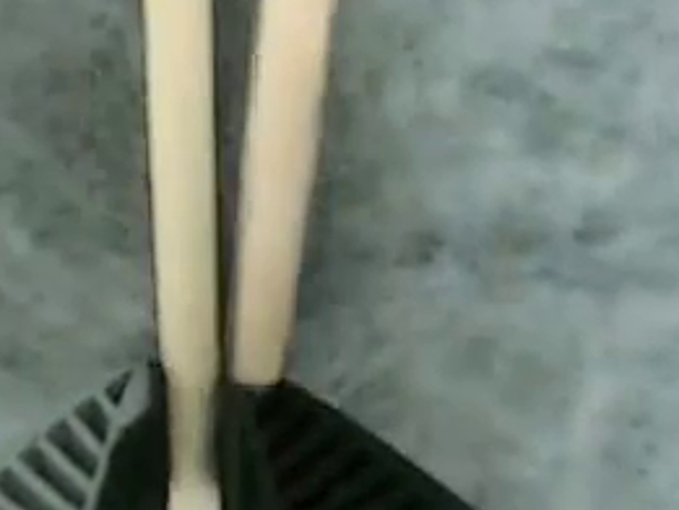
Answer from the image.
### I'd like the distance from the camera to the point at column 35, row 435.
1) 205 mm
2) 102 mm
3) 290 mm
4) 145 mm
2)

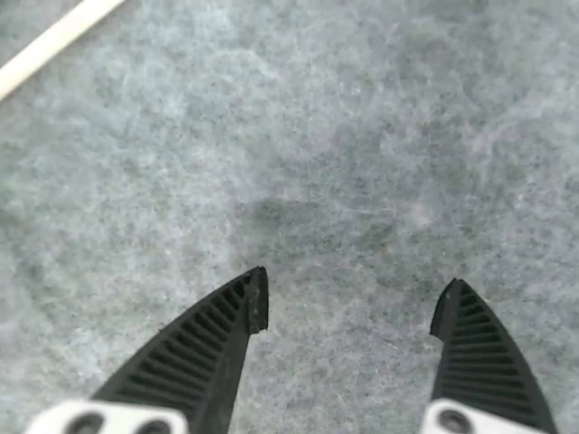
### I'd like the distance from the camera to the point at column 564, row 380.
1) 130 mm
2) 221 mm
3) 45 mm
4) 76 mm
1)

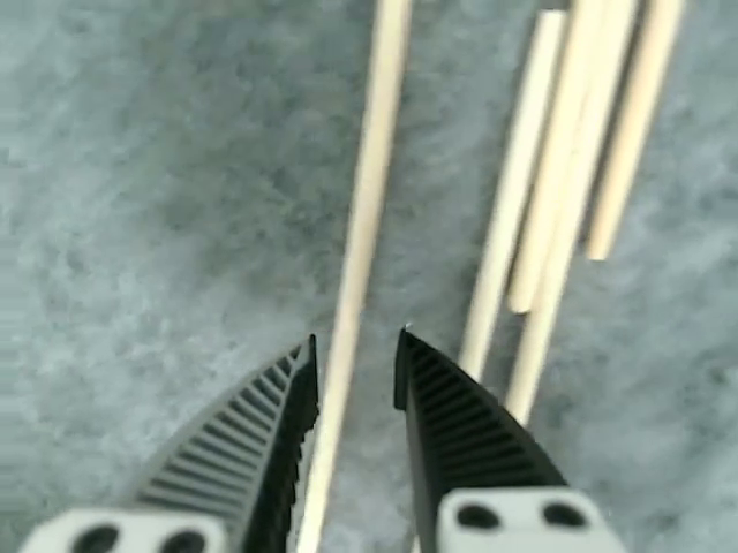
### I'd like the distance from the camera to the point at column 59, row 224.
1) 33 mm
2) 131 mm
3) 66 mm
2)

